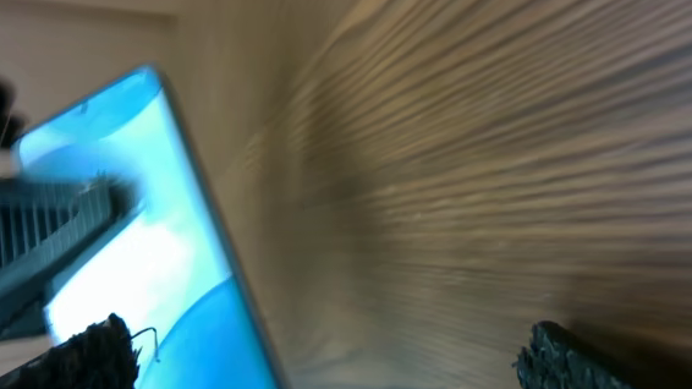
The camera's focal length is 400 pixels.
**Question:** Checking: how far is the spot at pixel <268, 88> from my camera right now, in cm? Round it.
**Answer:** 30 cm

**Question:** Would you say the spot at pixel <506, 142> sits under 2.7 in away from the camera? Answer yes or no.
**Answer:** no

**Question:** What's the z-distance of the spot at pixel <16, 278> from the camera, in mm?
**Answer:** 144 mm

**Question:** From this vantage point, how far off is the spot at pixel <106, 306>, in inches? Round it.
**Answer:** 6 in

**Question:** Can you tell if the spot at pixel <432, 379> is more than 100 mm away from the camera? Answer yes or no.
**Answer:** yes

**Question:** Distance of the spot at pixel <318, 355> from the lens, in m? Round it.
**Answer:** 0.27 m

